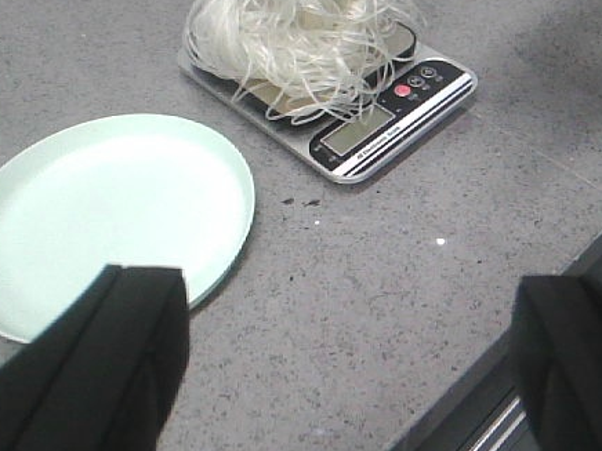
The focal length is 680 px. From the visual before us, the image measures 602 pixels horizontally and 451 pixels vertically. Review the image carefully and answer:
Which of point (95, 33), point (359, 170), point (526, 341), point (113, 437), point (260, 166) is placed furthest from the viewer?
point (95, 33)

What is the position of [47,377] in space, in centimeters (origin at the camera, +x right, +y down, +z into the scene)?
(-3.0, 1.8, 8.6)

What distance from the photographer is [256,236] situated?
1.439 ft

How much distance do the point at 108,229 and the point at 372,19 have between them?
230 mm

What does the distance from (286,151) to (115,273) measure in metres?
0.382

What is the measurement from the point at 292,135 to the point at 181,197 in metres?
0.085

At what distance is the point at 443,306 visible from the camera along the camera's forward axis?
0.391 m

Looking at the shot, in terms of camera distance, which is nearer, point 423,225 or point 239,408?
point 239,408

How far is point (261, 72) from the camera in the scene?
45.7 cm

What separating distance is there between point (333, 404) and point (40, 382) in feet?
0.958

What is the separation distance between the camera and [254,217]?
1.472 feet

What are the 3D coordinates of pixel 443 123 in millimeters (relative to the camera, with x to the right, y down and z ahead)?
(105, -75, 486)

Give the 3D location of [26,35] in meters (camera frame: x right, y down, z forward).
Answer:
(-0.241, -0.169, 0.610)

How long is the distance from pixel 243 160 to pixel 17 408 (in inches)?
14.77

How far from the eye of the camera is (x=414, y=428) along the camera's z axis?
354 mm

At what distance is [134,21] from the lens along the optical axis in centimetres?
61.0

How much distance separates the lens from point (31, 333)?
397 millimetres

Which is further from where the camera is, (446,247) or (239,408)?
(446,247)

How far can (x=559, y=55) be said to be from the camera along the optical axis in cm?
52.1

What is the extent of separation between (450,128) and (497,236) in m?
0.101

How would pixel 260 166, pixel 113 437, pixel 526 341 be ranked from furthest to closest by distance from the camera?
pixel 260 166 → pixel 526 341 → pixel 113 437

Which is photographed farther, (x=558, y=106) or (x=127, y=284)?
(x=558, y=106)

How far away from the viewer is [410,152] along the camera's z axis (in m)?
0.471
